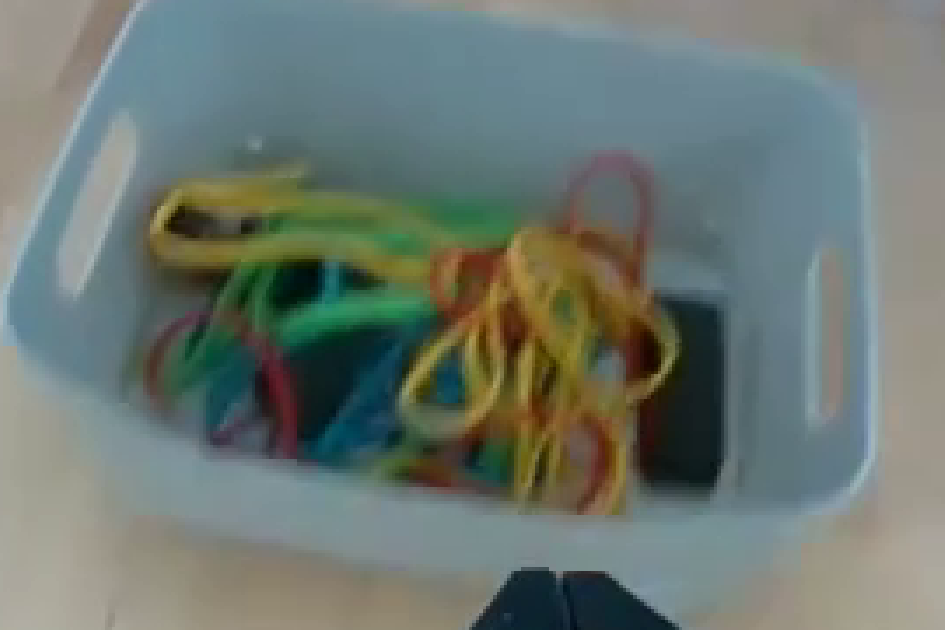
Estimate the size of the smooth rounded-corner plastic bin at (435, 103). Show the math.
Actual span ≈ 19.8 cm
Opposite edges: (34, 225), (874, 357)
Apparent span = √((874 − 34)² + (357 − 225)²) = 850 px
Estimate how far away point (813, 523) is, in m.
0.23
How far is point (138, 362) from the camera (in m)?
0.33
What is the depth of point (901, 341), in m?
0.36
